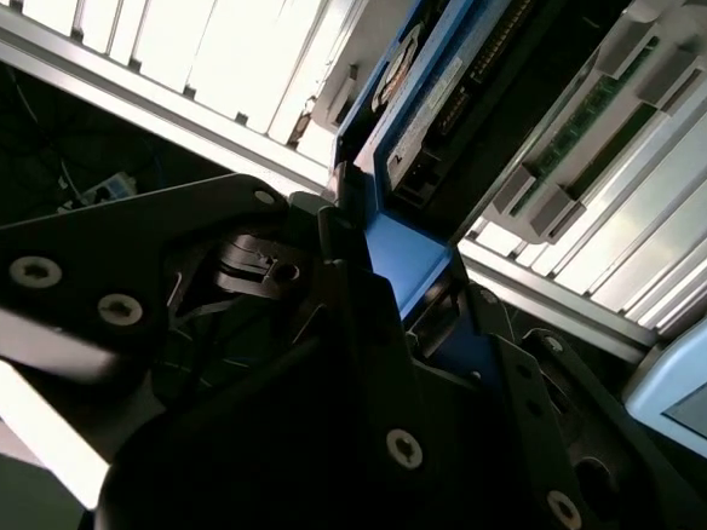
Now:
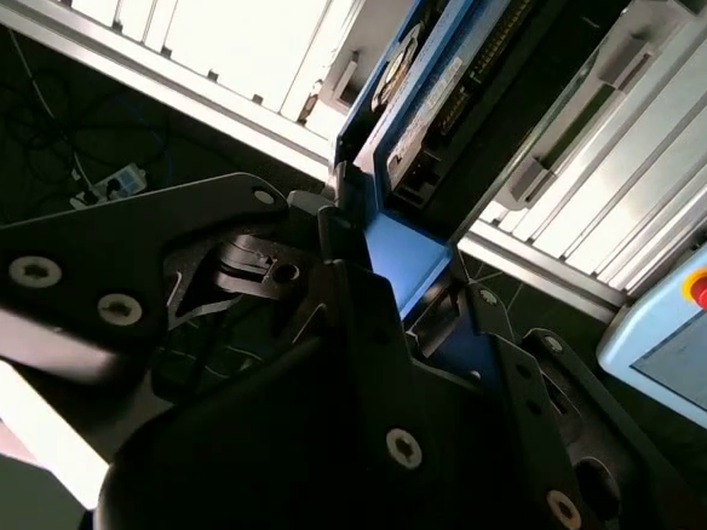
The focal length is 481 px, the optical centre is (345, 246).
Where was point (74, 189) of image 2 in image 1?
[61, 198]
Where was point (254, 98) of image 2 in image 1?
[238, 118]
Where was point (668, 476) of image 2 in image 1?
on the gripper
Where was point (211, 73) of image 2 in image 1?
[187, 88]
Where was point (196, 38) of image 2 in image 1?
[169, 49]
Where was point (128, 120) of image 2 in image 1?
[117, 126]
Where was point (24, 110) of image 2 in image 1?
[8, 116]
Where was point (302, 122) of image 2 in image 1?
[292, 145]
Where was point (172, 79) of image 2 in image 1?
[145, 96]
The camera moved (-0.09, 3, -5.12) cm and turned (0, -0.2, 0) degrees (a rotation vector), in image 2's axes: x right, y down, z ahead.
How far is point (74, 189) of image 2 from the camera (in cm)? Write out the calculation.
Match in image 1: (61, 198)
Lens distortion: small
Without the rotation = (61, 198) rotated by (0, 0.2, 0) degrees = (63, 198)
Parallax in x = 63 − 74 = -11 px
Pixels from centre = 63 − 345 = -282 px
Depth = (focal length × move right − pixels from centre × move ahead) ÷ parallax = (481 × (-0.09) − (-282) × (-5.12)) ÷ (-11) = (-43.29 − 1443.84) ÷ (-11) = -1487.13 ÷ (-11) = 135.2 cm
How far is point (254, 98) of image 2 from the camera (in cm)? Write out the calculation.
Match in image 1: (238, 118)
Lens distortion: small
Without the rotation = (238, 118) rotated by (0, 0.2, 0) degrees = (240, 118)
Parallax in y = 118 − 98 = 20 px
Pixels from centre = 118 − 246 = -128 px
Depth = (focal length × move down − pixels from centre × move ahead) ÷ parallax = (481 × 3 − (-128) × (-5.12)) ÷ 20 = (1443 − 655.36) ÷ 20 = 787.64 ÷ 20 = 39.4 cm
